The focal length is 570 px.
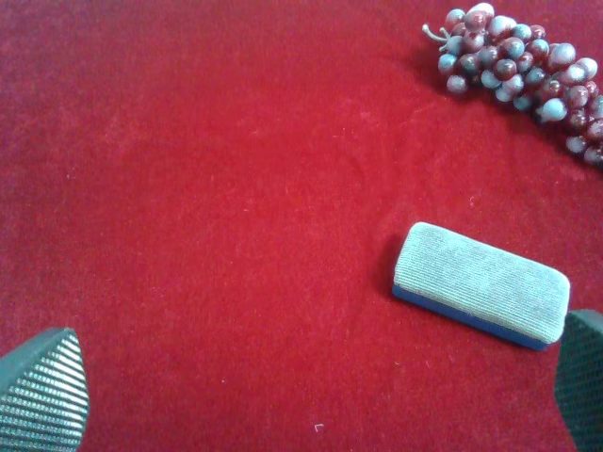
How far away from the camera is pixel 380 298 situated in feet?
1.34

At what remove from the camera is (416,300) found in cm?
39.8

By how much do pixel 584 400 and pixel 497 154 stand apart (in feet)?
1.32

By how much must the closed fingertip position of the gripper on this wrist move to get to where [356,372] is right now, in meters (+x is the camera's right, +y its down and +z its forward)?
(0.030, 0.067, 0.257)

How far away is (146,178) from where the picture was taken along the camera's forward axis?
0.46 meters

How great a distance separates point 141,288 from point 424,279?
19.6cm

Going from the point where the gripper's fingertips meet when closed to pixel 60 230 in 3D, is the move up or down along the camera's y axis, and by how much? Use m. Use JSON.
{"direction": "up", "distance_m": 0.026}

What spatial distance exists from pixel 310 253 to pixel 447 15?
28.4cm

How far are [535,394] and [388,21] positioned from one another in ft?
1.25

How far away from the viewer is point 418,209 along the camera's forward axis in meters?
0.45

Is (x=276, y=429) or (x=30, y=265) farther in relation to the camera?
(x=30, y=265)

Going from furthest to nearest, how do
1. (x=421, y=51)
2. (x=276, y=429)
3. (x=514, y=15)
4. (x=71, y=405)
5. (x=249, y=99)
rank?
(x=514, y=15)
(x=421, y=51)
(x=249, y=99)
(x=276, y=429)
(x=71, y=405)

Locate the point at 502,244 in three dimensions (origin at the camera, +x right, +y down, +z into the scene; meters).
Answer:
(0.150, 0.013, 0.439)

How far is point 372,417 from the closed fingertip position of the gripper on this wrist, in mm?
261

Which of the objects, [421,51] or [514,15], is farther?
[514,15]

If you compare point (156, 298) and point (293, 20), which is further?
point (293, 20)

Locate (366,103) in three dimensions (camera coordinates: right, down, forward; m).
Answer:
(0.055, -0.112, 0.516)

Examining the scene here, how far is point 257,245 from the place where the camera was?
428mm

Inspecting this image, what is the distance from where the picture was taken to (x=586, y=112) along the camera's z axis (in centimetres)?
47.0

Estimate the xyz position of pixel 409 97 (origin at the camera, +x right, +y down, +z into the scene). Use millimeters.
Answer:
(95, -118, 522)

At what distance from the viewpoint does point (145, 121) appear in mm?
492

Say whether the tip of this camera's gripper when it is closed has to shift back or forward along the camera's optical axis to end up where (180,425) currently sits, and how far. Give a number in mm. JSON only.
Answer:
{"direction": "forward", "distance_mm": 234}

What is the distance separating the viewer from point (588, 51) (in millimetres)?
571

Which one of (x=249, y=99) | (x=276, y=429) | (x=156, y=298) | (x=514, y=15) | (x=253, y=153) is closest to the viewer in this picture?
(x=276, y=429)

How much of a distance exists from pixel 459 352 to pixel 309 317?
0.339 feet

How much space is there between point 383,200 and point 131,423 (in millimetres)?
243

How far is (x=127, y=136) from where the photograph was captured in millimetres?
481
